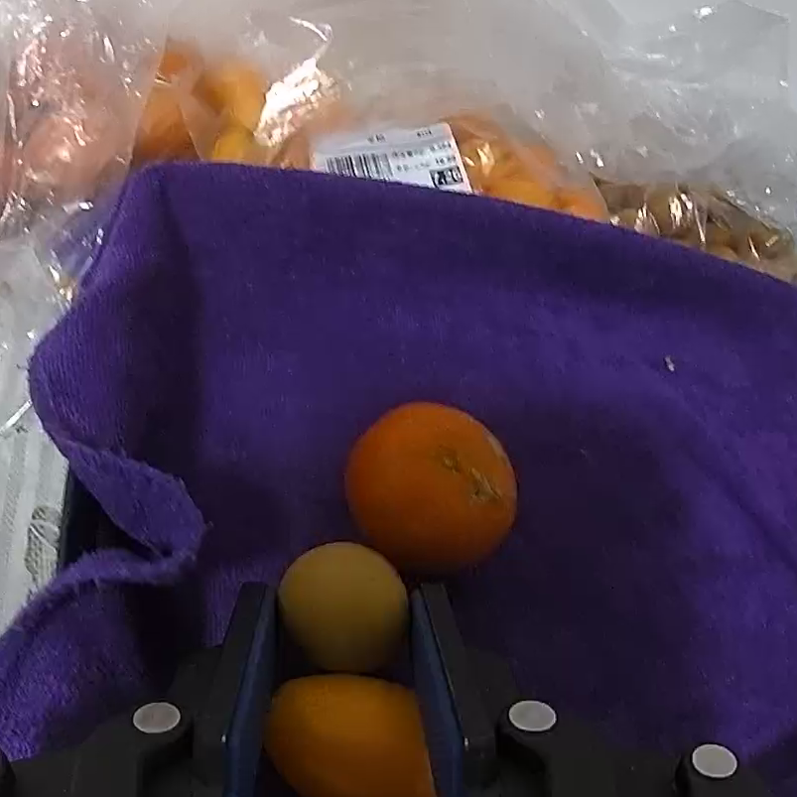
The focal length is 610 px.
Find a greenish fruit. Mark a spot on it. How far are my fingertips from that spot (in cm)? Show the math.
Where the fingertips would meet: at (340, 605), depth ≈ 13.1 cm
Greenish fruit: at (341, 601), depth ≈ 10.9 cm
Forward = object depth − fingertip depth = 10.9 − 13.1 = -2.2 cm
Right of the fingertips ≈ 0.0 cm
Down from the fingertips ≈ -0.6 cm
Total distance = √(forward² + right² + down²) = √((-2.2)² + 0.0² + (-0.6)²) = 2.3 cm
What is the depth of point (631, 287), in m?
0.21
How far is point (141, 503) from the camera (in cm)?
11.0
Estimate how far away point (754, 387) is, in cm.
22.7
